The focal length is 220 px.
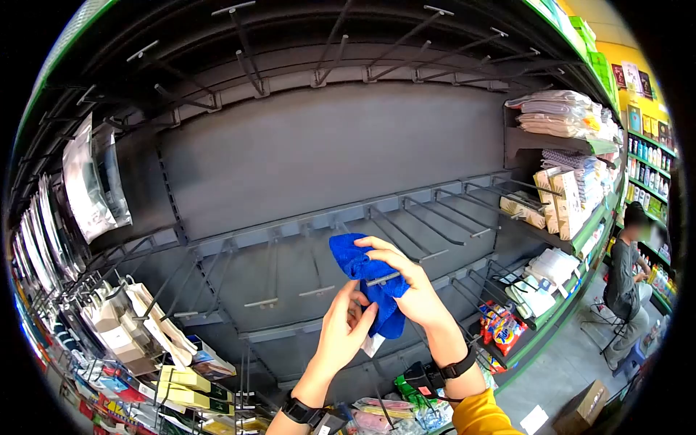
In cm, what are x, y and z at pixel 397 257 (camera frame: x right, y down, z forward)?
(5.9, 4.4, 24.8)

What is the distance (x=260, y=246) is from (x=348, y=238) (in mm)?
250

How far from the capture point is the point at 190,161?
1.189ft

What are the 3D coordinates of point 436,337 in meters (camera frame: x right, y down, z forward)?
(0.116, 0.151, 0.239)

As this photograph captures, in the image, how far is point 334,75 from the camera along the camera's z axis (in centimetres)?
34.1

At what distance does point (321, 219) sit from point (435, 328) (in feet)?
0.948

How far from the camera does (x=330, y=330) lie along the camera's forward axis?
0.856 ft

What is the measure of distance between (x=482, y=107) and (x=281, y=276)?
685mm

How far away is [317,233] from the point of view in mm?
453

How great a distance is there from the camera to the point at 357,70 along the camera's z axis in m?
0.345

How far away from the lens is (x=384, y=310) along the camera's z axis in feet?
0.861

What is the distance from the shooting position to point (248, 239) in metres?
0.409

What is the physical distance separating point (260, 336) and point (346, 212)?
1.357 ft

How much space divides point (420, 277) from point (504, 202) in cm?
57.5

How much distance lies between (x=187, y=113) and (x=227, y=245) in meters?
0.270

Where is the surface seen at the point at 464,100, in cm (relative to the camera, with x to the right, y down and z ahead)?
(31.0, -30.9, 46.1)

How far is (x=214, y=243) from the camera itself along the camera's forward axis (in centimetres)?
40.0

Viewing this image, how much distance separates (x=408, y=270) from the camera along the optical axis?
0.241m
